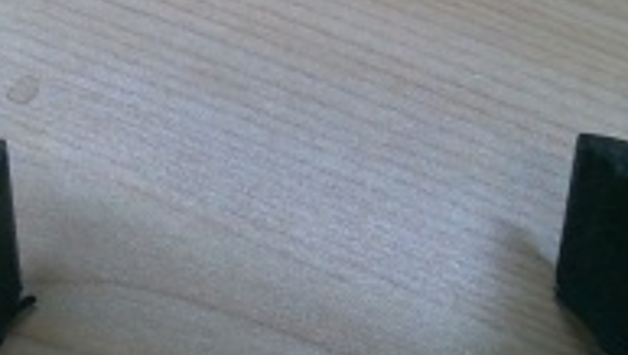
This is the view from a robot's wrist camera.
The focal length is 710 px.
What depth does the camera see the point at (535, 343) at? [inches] 4.2 inches
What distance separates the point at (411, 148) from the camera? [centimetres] 11.7 centimetres
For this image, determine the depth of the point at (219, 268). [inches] 4.1 inches
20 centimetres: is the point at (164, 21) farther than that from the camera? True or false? False
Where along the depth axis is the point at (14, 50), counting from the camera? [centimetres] 11.6 centimetres
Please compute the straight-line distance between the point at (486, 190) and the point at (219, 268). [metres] 0.044 metres
